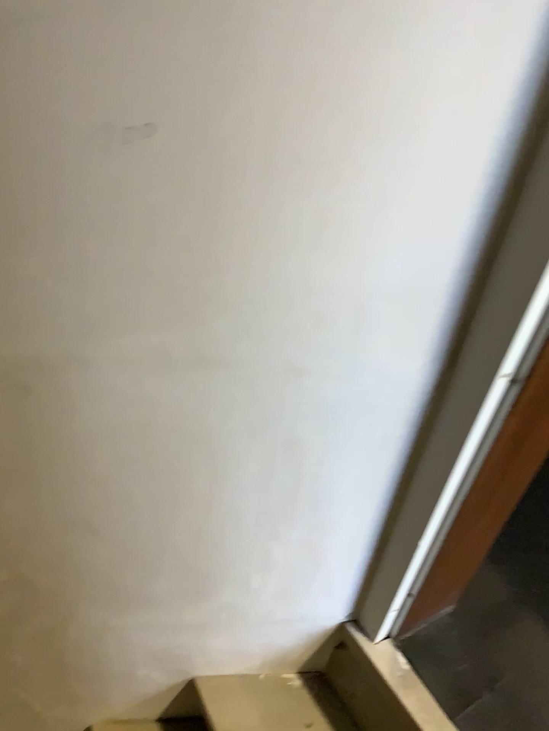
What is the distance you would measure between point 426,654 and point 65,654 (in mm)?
528

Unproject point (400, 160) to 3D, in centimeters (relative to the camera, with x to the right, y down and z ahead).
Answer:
(9, -14, 44)

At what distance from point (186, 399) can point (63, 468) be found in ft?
0.53

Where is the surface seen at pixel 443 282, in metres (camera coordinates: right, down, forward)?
(0.14, -0.06, 0.51)

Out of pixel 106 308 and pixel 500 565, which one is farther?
pixel 500 565

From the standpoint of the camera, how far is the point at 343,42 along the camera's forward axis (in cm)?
38

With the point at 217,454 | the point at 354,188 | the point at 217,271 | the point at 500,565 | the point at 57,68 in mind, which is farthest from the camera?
the point at 500,565

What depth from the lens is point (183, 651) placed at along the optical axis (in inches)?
36.9

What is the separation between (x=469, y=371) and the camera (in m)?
0.57

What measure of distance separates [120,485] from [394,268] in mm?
375

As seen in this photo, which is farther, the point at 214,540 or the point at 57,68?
the point at 214,540

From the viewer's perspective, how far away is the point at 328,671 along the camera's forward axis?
3.25 ft

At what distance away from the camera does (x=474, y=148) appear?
0.43m

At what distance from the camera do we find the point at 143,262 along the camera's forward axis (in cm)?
48

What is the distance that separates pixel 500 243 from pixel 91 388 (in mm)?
380

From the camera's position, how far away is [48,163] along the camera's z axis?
0.42 meters

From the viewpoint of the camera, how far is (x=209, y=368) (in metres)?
0.56

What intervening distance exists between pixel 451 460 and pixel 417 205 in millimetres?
292

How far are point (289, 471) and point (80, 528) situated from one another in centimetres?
25

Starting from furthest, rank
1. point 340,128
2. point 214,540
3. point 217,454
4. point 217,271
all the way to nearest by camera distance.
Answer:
1. point 214,540
2. point 217,454
3. point 217,271
4. point 340,128

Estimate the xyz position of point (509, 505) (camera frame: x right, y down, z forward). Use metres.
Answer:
(0.28, 0.17, 0.72)

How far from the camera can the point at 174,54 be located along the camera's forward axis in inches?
15.0

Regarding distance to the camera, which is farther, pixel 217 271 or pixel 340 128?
pixel 217 271
